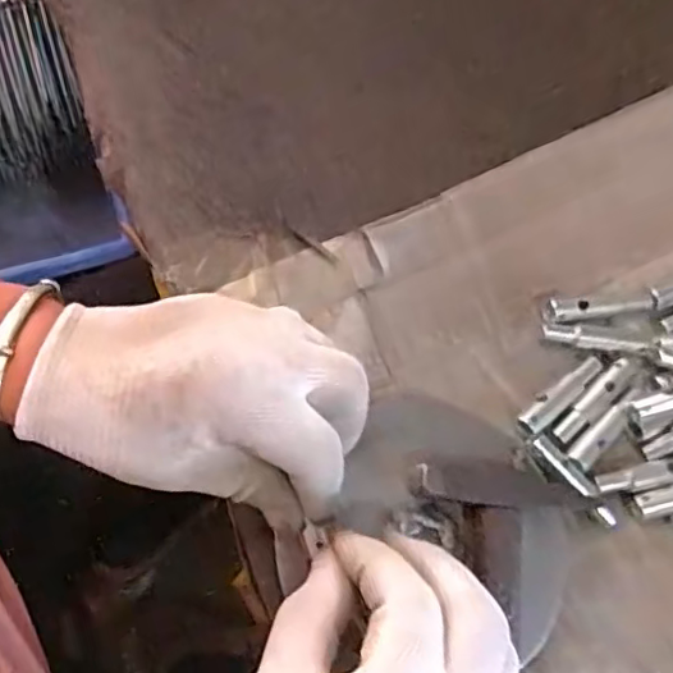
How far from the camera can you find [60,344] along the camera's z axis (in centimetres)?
26.2

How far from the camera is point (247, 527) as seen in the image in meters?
0.314

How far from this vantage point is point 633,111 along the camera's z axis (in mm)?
415

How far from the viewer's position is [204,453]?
0.878ft

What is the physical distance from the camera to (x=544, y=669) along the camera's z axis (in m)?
0.331

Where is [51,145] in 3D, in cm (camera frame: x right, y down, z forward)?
(-24.9, -16.3, 59.7)

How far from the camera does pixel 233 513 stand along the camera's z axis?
1.032ft

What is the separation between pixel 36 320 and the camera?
26.8 cm

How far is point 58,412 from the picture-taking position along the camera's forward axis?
0.840 feet

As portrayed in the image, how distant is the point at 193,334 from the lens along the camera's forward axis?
26.6 centimetres
